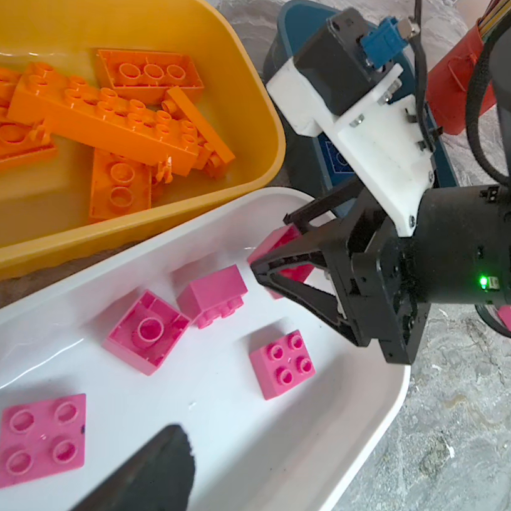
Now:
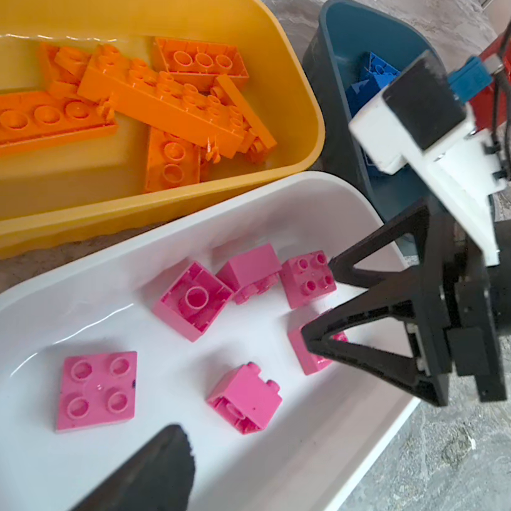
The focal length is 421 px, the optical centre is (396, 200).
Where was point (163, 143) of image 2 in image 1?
[109, 164]
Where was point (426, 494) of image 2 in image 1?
[404, 509]
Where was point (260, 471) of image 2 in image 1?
[227, 505]
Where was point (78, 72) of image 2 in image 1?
[6, 93]
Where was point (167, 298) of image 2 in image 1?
[117, 332]
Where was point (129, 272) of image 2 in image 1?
[75, 307]
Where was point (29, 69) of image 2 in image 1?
out of view
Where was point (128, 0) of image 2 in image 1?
[64, 11]
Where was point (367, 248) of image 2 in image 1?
moved
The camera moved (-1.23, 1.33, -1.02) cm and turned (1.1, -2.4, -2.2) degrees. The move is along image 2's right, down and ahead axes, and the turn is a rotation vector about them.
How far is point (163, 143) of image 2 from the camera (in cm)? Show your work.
Same point in image 1: (109, 164)
Lens distortion: small
With the camera's turn undone = (109, 164) rotated by (-1.1, 2.4, 2.2) degrees = (136, 163)
Disparity in x = 136 − 163 = -27 px
Pixels from centre = 136 − 396 = -260 px
Depth = (focal length × move right − pixels from centre × move ahead) / disparity = (421 × (-1.23) − (-260) × (-1.02)) / (-27) = (-517.83 − 265.2) / (-27) = -783.03 / (-27) = 29.0 cm
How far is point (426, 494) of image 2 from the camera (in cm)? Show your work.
Same point in image 1: (404, 509)
Lens distortion: small, but non-square pixels can throw off triangulation
Depth by eye ≈ 32.3 cm
